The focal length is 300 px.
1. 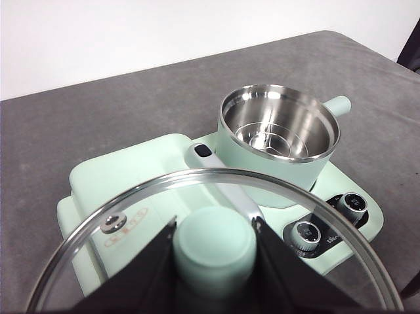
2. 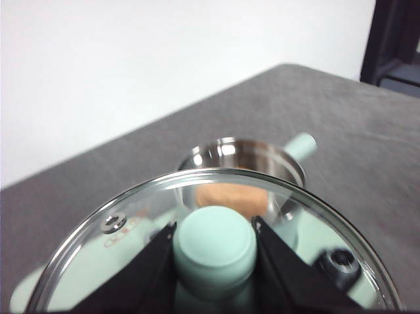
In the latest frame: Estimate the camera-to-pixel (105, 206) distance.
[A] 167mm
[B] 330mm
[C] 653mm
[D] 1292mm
A
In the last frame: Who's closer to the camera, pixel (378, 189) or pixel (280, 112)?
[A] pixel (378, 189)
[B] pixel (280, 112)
A
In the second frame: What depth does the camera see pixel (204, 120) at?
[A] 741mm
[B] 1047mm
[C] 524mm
A
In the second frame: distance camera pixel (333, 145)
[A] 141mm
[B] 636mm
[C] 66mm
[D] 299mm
B
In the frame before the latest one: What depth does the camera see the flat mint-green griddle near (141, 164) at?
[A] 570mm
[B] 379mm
B
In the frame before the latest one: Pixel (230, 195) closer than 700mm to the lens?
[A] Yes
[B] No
A
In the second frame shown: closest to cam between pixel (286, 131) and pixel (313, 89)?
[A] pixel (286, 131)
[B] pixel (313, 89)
A
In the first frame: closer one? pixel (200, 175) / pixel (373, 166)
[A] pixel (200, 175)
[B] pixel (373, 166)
A
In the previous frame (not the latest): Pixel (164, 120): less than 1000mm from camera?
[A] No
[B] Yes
B
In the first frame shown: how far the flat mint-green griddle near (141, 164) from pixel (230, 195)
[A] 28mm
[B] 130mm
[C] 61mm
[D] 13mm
B
